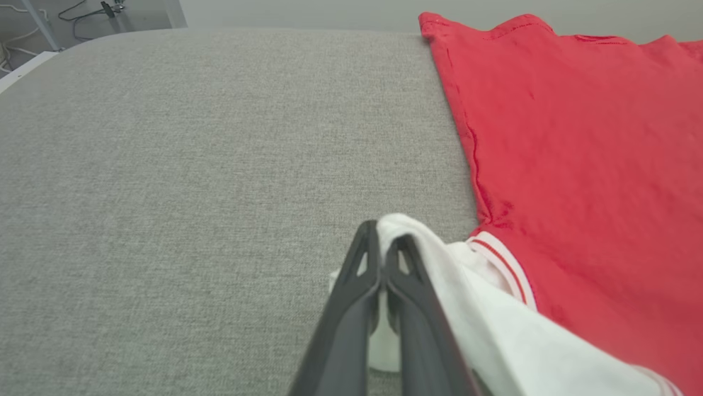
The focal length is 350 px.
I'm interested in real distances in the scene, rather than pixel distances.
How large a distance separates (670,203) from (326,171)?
0.676ft

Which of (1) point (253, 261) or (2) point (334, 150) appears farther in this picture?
(2) point (334, 150)

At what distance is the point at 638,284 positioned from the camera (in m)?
0.158

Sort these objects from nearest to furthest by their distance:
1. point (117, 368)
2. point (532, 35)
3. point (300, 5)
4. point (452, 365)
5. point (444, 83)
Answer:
point (452, 365) → point (117, 368) → point (444, 83) → point (532, 35) → point (300, 5)

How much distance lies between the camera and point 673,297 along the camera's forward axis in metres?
0.154

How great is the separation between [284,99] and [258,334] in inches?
6.76

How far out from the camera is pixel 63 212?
0.196m

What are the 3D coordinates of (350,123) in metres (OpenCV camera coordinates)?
(-0.001, -0.052, 0.240)

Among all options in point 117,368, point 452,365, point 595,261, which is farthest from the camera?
point 595,261

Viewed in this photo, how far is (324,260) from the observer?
6.81 inches

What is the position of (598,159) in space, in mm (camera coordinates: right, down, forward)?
(161, -25, 215)

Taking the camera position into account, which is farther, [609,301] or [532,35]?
[532,35]

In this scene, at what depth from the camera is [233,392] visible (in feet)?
0.454

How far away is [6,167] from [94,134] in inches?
2.22

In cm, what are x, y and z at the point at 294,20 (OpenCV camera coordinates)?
(-9.5, -29.9, 59.2)

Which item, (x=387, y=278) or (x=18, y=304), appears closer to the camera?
(x=387, y=278)

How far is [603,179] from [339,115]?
0.576 feet

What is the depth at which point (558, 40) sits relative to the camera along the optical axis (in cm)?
34.5

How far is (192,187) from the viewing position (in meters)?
0.205

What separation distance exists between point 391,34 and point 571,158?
222 mm

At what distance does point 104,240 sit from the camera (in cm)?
18.3

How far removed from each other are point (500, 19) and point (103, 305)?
0.631 metres

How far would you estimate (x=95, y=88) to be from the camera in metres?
0.284
